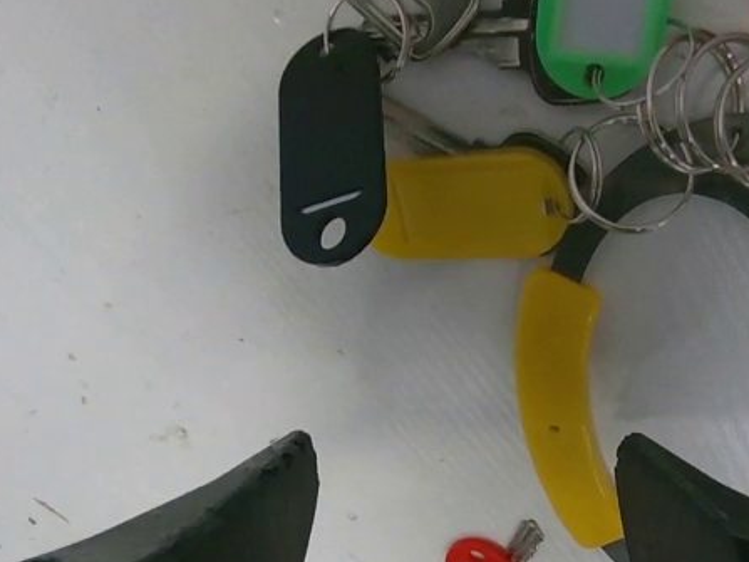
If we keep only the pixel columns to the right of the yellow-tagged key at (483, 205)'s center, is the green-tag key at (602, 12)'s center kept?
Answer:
Yes.
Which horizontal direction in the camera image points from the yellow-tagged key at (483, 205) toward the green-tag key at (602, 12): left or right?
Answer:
Right.
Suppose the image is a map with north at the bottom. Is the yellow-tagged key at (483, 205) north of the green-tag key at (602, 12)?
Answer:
Yes.
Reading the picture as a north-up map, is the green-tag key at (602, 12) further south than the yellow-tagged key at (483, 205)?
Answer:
No.
